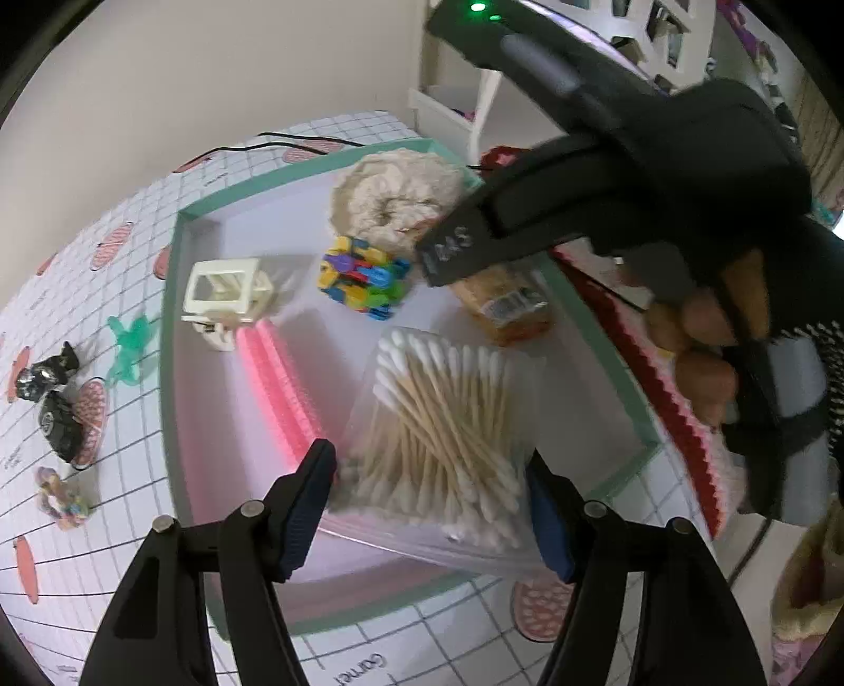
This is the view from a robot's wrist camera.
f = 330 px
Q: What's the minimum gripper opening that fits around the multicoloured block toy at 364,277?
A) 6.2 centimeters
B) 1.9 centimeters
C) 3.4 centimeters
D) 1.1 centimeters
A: C)
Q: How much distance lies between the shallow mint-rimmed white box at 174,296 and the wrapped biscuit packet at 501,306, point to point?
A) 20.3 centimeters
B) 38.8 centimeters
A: A)
